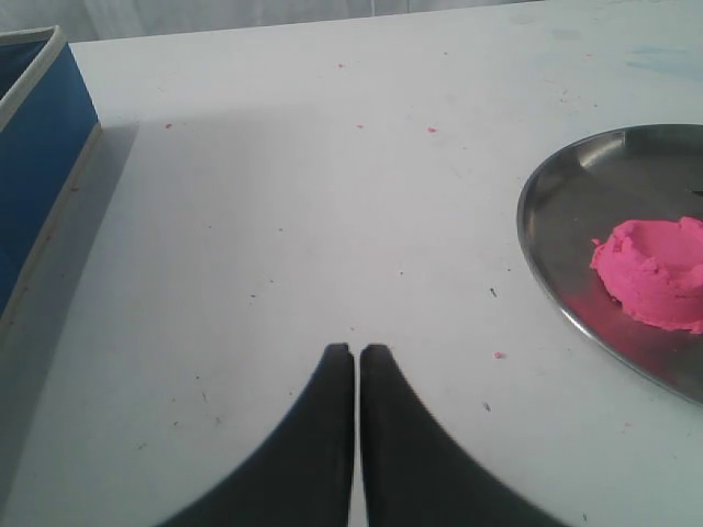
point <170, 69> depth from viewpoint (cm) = 60.1
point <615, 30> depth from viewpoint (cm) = 61.0
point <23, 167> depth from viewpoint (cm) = 36.7
